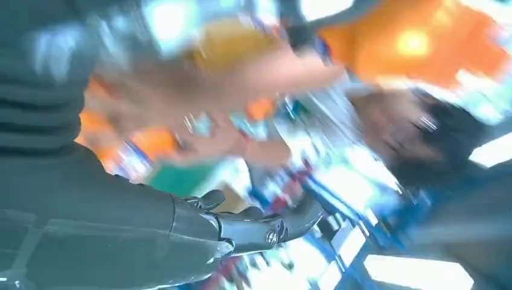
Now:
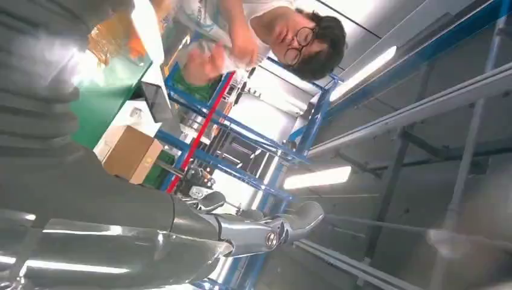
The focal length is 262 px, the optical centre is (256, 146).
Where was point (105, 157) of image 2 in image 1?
hidden
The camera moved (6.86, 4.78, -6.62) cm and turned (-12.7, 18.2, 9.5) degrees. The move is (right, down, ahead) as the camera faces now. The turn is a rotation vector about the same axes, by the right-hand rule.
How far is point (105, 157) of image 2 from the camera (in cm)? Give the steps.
Same point in image 1: hidden, so can't triangulate
Depth by eye ≈ 95.0 cm
